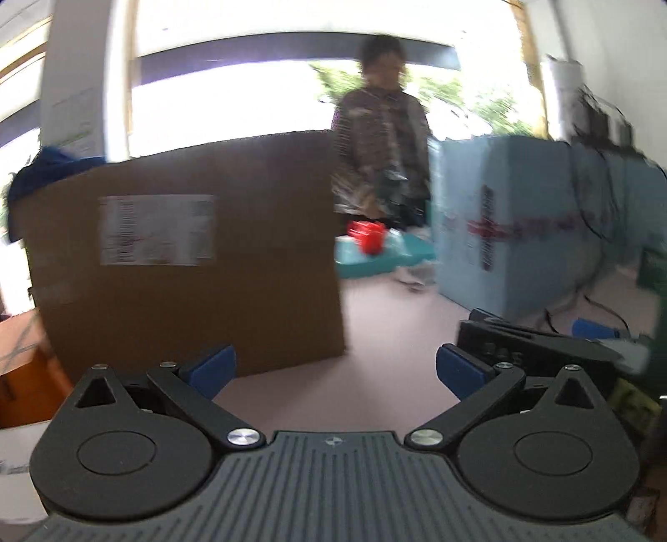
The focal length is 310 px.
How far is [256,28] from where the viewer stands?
239.6 centimetres

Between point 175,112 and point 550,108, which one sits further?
point 175,112

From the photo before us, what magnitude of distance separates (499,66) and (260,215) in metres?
3.609

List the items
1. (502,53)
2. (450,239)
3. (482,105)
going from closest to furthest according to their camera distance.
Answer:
(450,239)
(502,53)
(482,105)

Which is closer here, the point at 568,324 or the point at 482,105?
the point at 568,324

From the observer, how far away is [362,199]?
41.47 inches

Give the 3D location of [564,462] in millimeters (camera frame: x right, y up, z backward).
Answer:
(48, -40, -42)

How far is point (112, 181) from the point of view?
0.269 metres

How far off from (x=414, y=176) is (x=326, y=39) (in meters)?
2.816

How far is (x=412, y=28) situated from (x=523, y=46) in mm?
1364

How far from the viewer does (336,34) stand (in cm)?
276.6

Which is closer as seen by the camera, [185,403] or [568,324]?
[185,403]

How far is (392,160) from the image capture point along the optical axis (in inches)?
41.57

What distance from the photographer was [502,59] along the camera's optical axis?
2423 mm

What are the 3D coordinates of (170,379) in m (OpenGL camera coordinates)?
(-0.050, -0.033, -0.081)

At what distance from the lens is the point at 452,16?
8.013ft

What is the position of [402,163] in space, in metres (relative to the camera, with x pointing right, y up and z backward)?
(0.246, 0.390, -1.061)

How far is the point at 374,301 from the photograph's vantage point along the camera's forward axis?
55.5 cm

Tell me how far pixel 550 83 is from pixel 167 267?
10.313 feet

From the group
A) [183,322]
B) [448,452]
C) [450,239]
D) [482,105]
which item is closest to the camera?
[448,452]

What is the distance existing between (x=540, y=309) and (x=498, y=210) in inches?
7.86

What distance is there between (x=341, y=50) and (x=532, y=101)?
2.106m

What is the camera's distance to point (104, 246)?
0.928ft
